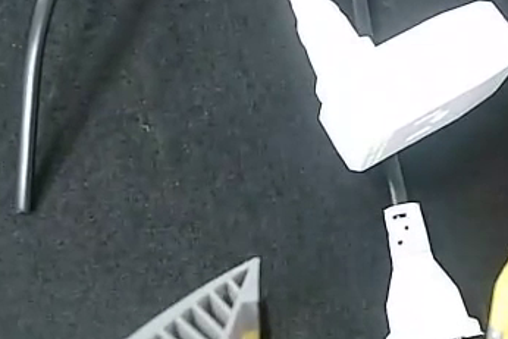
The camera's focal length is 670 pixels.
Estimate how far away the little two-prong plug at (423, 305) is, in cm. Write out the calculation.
True span ≈ 2.0 cm
Endpoints: (386, 305), (463, 305)
Apparent span = 463 - 386 = 77 px
Distance = focal length * true span / apparent span = 670 * 2.0 / 77 = 17.4 cm
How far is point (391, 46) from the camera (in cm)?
16.7
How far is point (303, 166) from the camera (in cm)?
19.0
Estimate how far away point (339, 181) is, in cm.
18.8
